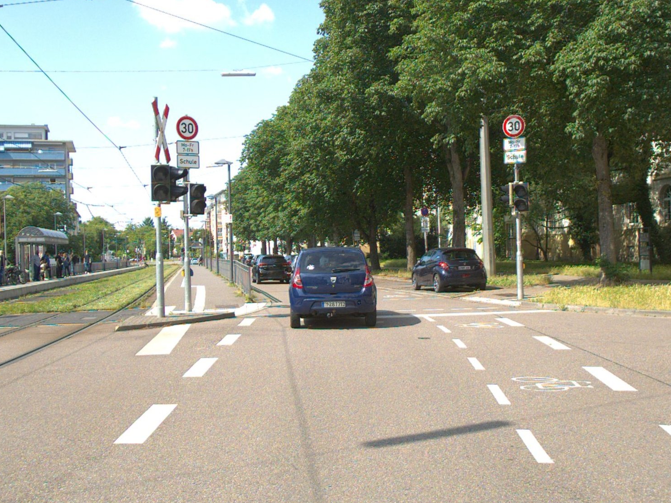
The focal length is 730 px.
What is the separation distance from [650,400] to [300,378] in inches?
152

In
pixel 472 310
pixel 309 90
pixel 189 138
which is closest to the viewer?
pixel 472 310

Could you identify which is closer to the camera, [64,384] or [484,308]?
[64,384]

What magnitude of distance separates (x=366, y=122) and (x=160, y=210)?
16858 millimetres

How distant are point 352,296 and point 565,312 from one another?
5.36 meters

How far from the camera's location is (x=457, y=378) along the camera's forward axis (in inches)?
345

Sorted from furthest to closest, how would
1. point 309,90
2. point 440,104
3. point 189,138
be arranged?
point 309,90, point 440,104, point 189,138

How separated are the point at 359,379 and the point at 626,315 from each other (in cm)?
858

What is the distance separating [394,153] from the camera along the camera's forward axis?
3678 cm

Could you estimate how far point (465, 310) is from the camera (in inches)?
684

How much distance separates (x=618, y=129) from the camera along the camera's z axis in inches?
787

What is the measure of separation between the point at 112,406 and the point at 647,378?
606 centimetres

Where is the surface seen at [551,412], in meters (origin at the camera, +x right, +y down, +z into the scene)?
(2.06, 1.46, 7.00)

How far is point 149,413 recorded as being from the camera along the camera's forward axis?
23.1ft

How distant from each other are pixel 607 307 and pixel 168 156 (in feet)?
33.0

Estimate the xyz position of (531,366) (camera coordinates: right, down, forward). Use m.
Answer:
(2.54, 1.43, 9.57)

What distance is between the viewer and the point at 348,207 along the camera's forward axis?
1913 inches

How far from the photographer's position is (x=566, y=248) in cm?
6067

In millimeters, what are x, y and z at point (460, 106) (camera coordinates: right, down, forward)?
(3555, -3932, 20905)

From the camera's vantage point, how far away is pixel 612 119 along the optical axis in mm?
20312

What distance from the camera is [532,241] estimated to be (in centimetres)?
6556

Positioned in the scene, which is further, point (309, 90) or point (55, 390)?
point (309, 90)

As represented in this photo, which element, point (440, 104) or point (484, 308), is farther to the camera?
point (440, 104)
